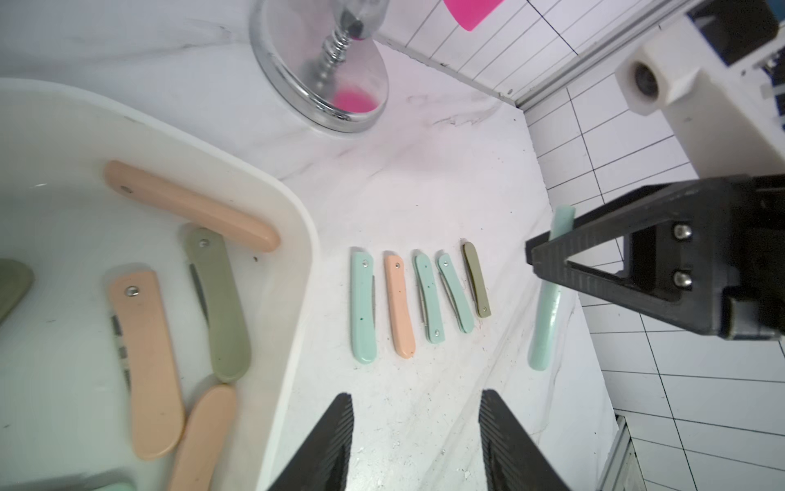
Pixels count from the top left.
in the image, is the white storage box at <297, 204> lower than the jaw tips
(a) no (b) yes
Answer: a
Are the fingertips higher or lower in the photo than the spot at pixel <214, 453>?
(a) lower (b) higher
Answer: b
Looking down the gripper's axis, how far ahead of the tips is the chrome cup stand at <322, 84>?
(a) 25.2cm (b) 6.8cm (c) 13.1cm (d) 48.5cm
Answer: a
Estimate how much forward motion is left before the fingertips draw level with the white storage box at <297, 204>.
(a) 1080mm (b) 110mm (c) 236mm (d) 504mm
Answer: b
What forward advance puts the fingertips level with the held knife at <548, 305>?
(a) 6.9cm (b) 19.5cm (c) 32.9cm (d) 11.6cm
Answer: a
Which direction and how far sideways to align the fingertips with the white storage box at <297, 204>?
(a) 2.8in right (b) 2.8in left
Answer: b
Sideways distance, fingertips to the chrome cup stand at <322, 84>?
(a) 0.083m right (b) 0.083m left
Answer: b
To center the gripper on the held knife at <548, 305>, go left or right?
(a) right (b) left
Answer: a
